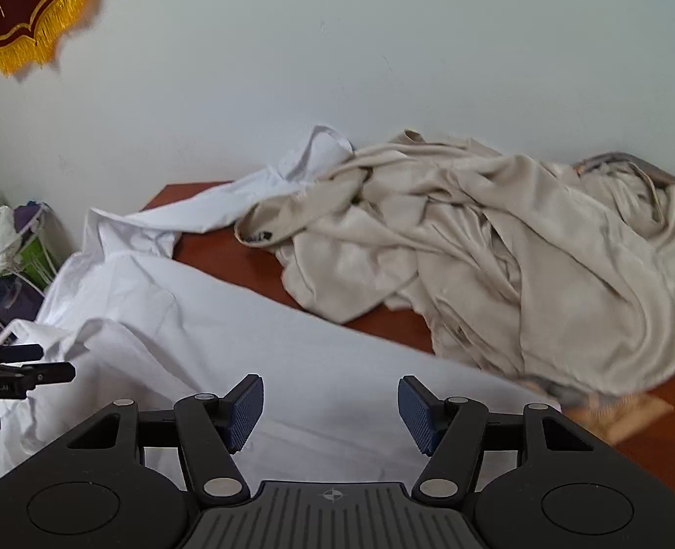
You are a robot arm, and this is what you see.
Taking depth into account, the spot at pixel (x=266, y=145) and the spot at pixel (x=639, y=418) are 609mm apart.
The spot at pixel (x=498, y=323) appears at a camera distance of 290mm.
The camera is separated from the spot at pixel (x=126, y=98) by 568mm.
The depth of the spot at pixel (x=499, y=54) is 343mm.
